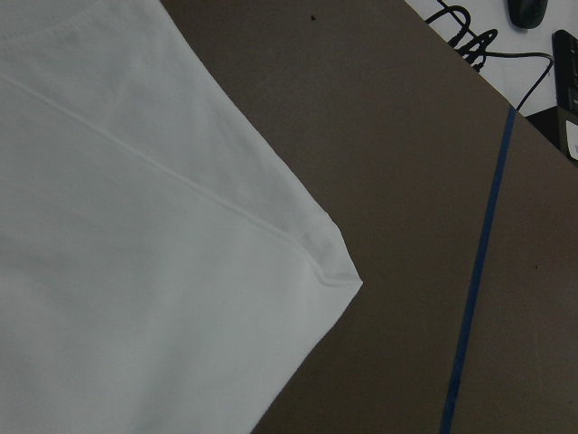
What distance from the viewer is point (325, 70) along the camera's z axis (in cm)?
32.2

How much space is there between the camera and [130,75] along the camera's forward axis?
0.856 ft

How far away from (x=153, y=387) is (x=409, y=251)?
0.652 feet

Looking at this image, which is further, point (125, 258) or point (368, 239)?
point (368, 239)

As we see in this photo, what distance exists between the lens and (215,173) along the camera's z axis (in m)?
0.270

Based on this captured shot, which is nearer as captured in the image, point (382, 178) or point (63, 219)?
point (63, 219)

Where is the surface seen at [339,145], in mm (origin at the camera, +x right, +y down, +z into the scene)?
(37, -53, 312)

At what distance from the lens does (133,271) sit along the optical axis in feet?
0.780

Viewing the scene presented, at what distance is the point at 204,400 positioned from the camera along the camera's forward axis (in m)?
0.233

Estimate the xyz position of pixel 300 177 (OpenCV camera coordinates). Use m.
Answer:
(0.007, -0.027, 0.294)

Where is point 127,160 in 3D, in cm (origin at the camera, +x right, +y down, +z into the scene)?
(-9.7, -3.3, 25.1)

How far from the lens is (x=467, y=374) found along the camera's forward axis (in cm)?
31.3

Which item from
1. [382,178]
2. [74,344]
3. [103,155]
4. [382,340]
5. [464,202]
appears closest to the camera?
[74,344]

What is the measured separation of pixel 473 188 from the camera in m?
0.355

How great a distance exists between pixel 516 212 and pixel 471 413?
174 mm

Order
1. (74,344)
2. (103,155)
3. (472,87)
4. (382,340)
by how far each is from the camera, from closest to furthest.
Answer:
(74,344) → (103,155) → (382,340) → (472,87)

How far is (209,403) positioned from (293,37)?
0.848 ft

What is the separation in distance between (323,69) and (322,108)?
0.034 meters

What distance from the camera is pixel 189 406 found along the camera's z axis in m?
0.230

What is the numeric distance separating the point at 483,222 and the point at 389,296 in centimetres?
11.6

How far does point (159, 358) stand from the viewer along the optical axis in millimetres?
232

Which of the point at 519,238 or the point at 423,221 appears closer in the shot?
the point at 423,221

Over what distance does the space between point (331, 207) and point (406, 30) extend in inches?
7.21
